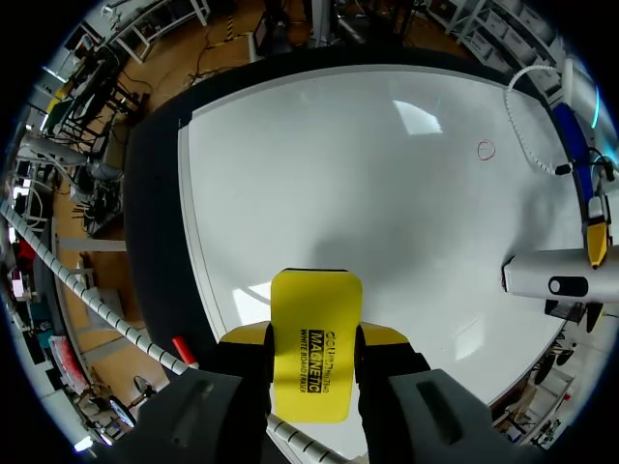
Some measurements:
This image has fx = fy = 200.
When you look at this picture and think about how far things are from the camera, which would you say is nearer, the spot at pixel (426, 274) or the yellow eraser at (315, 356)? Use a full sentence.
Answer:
Comparing how far the spot at pixel (426, 274) and the yellow eraser at (315, 356) are from the camera, the nearer is the yellow eraser at (315, 356).
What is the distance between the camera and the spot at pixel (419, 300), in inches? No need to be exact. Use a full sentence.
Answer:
The estimated depth of the spot at pixel (419, 300) from the camera is 7in.
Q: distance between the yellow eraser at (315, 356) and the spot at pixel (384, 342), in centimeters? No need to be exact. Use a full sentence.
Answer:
The segment joining the yellow eraser at (315, 356) and the spot at pixel (384, 342) has a length of 4cm.
